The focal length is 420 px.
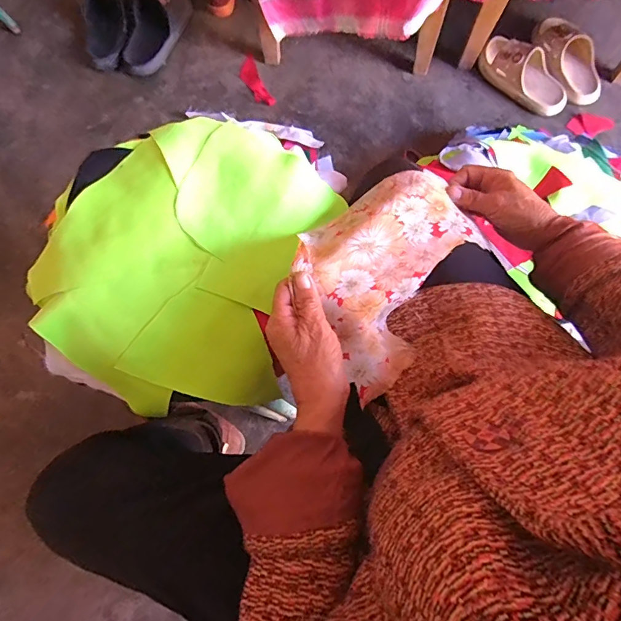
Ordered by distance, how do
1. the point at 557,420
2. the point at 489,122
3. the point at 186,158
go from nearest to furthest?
the point at 557,420 < the point at 186,158 < the point at 489,122

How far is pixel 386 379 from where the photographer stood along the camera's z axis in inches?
15.94

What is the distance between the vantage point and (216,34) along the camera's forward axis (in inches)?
41.28

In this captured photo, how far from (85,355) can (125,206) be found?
0.161 metres

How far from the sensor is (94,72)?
0.993 meters

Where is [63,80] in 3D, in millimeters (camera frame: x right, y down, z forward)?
(-580, -538, 990)

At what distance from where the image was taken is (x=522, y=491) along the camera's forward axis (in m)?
0.209

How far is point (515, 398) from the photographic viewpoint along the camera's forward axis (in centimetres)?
27.6

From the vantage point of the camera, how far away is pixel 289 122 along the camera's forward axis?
958 mm

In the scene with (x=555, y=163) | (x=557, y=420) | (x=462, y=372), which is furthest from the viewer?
(x=555, y=163)

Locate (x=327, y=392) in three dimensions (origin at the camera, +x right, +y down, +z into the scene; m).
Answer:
(0.013, 0.064, 0.332)

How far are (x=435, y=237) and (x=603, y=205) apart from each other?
52.9 cm

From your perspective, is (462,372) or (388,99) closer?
(462,372)

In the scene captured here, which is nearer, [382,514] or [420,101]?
[382,514]

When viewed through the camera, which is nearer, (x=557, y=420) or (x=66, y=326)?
(x=557, y=420)

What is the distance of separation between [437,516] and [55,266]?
43.3cm

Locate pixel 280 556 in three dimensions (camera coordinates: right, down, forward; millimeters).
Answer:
(-22, 174, 299)

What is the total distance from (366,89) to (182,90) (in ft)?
1.410

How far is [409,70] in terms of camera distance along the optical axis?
38.77 inches

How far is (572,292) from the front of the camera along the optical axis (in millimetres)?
413

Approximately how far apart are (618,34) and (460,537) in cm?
131.8

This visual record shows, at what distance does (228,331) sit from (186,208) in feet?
0.466

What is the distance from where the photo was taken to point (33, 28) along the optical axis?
3.297 feet
